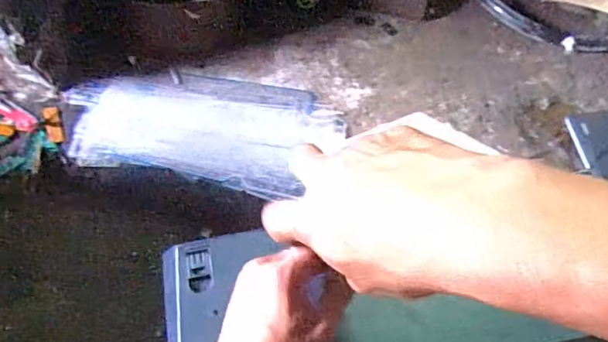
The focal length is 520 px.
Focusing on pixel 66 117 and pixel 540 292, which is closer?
pixel 540 292

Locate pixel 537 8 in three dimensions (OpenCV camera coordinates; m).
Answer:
(0.442, -0.306, 0.983)

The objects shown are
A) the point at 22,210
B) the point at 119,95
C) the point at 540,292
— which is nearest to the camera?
the point at 540,292

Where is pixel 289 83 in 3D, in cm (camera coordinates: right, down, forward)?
(-2.6, -15.8, 93.3)

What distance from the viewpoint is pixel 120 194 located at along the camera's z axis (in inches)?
33.21

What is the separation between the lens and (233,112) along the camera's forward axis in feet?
2.96

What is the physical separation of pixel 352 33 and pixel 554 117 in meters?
0.39

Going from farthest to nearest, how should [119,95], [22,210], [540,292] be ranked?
[119,95], [22,210], [540,292]

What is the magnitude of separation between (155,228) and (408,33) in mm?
576

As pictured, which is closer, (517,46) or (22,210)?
(22,210)

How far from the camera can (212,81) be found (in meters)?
0.94

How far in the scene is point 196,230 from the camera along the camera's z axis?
32.69 inches

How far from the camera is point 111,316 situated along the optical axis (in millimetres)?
775

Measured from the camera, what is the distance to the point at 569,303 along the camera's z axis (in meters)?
0.18

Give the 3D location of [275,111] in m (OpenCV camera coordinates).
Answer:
(-0.049, -0.103, 0.903)

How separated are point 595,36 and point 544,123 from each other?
21.6 cm

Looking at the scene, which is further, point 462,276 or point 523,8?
point 523,8

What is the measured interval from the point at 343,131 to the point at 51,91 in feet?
1.70

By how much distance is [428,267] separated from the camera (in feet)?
0.68

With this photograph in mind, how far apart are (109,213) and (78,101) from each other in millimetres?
219

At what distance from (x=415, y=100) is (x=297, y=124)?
210mm

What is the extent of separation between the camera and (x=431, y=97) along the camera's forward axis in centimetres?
91.1

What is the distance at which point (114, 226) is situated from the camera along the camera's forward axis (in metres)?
0.83
